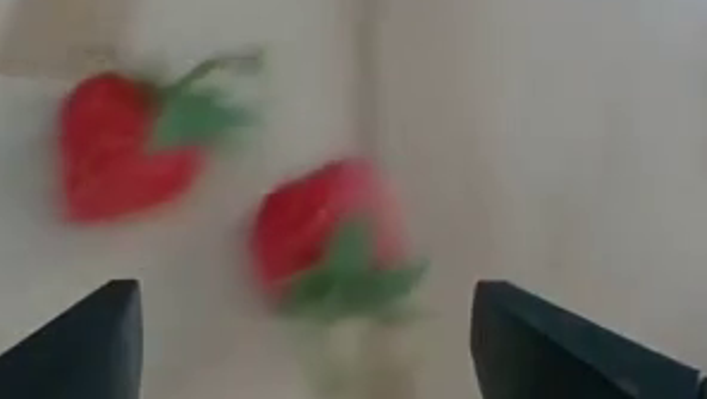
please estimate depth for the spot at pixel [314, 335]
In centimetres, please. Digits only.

17.6

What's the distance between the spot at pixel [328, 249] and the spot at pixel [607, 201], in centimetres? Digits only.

7.0

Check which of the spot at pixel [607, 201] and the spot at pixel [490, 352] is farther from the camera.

spot at pixel [607, 201]

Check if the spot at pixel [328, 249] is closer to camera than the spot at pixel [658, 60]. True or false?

true

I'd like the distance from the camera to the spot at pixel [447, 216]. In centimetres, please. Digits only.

18.6

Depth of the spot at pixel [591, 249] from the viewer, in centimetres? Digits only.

18.8

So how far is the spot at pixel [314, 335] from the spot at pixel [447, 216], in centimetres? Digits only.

4.2

